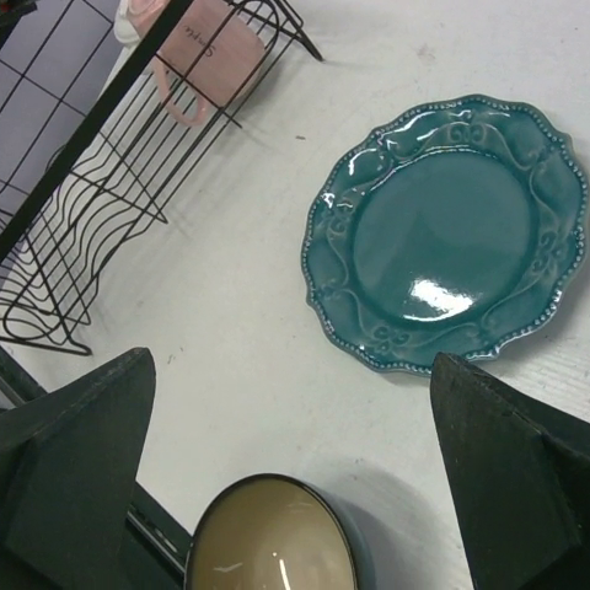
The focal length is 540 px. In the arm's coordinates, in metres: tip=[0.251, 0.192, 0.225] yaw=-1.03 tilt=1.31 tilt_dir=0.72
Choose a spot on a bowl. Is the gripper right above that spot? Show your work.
Bowl: at (278, 540)
Spot straight below the gripper: (498, 438)
Error right in the image ≈ -0.148 m
Error up in the image ≈ -0.059 m
Image right, in the arm's axes = (cos(yaw), sin(yaw)) = (cos(-1.03), sin(-1.03)) = (0.515, -0.857)
Image up, in the arm's axes = (-sin(yaw), cos(yaw)) = (0.857, 0.515)
Move = error right · image right + error up · image up = -0.148 · (0.515, -0.857) + (-0.059) · (0.857, 0.515) = (-0.127, 0.096) m
Goal = tip + move = (0.251, 0.192) + (-0.127, 0.096) = (0.124, 0.288) m
Distance to move = √((-0.127)² + 0.096²) = 0.159 m
Lined up (within 0.02 m)? 0.159 ≥ 0.02, so no
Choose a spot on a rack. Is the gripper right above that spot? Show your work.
Rack: at (39, 184)
Spot straight below the gripper: (498, 438)
Error right in the image ≈ -0.289 m
Error up in the image ≈ 0.197 m
Image right, in the arm's axes = (cos(yaw), sin(yaw)) = (cos(-1.03), sin(-1.03)) = (0.515, -0.857)
Image up, in the arm's axes = (-sin(yaw), cos(yaw)) = (0.857, 0.515)
Move = error right · image right + error up · image up = -0.289 · (0.515, -0.857) + 0.197 · (0.857, 0.515) = (0.020, 0.349) m
Goal = tip + move = (0.251, 0.192) + (0.020, 0.349) = (0.271, 0.541) m
Distance to move = √(0.020² + 0.349²) = 0.350 m
Lined up (within 0.02 m)? 0.350 ≥ 0.02, so no
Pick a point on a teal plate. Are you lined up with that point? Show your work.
Teal plate: at (445, 240)
Spot straight below the gripper: (498, 438)
Error right in the image ≈ -0.017 m
Error up in the image ≈ 0.135 m
Image right, in the arm's axes = (cos(yaw), sin(yaw)) = (cos(-1.03), sin(-1.03)) = (0.515, -0.857)
Image up, in the arm's axes = (-sin(yaw), cos(yaw)) = (0.857, 0.515)
Move = error right · image right + error up · image up = -0.017 · (0.515, -0.857) + 0.135 · (0.857, 0.515) = (0.107, 0.084) m
Goal = tip + move = (0.251, 0.192) + (0.107, 0.084) = (0.358, 0.276) m
Distance to move = √(0.107² + 0.084²) = 0.136 m
Lined up (within 0.02 m)? 0.136 ≥ 0.02, so no
